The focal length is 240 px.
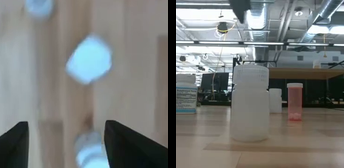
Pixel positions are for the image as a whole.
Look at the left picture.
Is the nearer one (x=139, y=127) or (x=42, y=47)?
(x=42, y=47)

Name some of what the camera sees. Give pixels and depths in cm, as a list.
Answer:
- small bottle [92, 166]: 27.3 cm
- larger white-capped bottle [89, 60]: 25.6 cm

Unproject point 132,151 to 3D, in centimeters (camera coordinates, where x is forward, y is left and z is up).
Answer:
(8.1, -1.5, -2.2)

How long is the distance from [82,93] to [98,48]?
0.343 feet

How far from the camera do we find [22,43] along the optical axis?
32.7 cm

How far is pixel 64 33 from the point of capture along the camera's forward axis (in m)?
0.332

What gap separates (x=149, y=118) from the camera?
360 mm

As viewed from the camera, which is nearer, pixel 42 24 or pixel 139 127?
pixel 42 24

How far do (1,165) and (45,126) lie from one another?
0.948 feet

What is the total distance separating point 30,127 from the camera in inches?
13.53

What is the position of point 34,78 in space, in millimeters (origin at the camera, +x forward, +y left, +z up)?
(335, 71, 7)

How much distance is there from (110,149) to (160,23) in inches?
11.09

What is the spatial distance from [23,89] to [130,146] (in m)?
0.273

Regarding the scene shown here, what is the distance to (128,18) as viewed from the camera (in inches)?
13.35

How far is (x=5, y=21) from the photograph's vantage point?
32.1cm

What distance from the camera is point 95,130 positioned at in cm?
35.5

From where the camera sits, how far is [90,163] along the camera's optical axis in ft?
0.897
